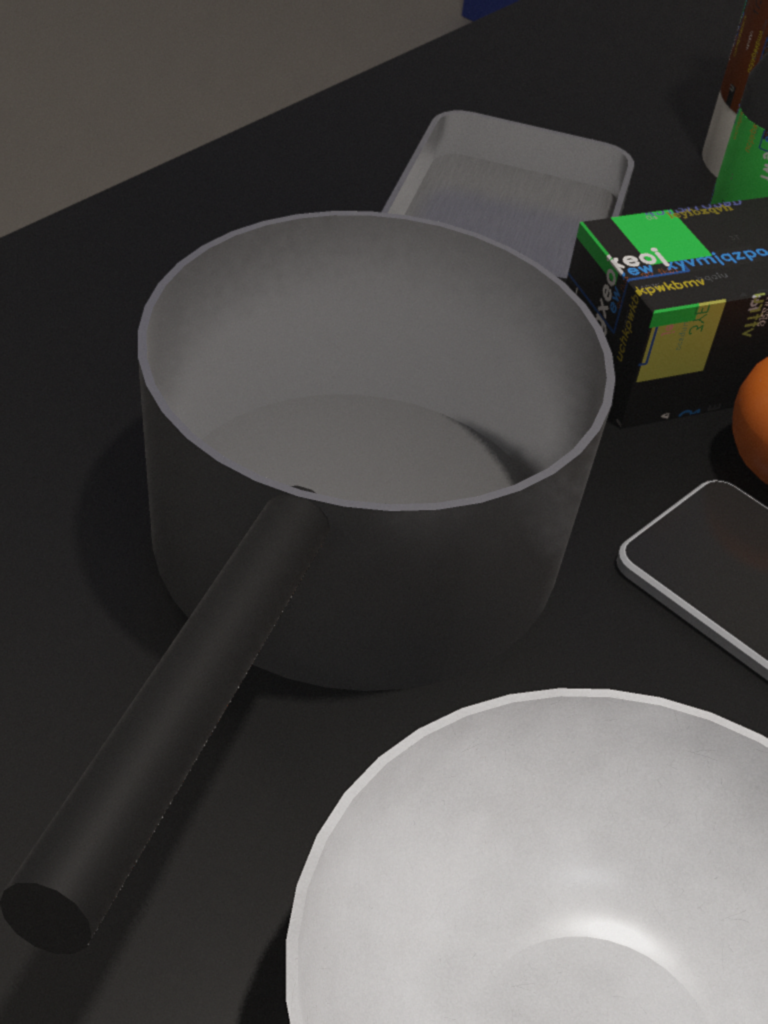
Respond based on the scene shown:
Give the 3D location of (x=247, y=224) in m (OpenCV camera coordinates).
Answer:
(-0.070, -0.148, 0.698)

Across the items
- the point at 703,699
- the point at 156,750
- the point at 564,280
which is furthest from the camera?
the point at 564,280

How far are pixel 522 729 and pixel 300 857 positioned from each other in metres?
0.08

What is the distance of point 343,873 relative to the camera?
1.295 ft

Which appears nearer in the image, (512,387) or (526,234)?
(512,387)

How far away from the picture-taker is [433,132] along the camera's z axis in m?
0.73

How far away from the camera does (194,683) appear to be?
0.35m

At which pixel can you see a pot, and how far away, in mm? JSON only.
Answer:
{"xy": [344, 411], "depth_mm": 595}

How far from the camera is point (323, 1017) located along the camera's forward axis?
370 mm

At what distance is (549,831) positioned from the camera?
43.8 centimetres

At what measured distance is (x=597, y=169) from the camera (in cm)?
74.6

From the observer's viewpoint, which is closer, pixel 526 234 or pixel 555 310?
pixel 555 310

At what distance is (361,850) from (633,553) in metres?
0.20

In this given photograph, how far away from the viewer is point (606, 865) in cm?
43.8

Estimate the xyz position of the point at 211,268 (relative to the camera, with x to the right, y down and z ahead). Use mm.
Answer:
(-66, -94, 522)

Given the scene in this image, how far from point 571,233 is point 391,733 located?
1.115 ft

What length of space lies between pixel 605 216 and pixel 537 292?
221 mm

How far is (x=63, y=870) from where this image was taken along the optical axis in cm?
29.4
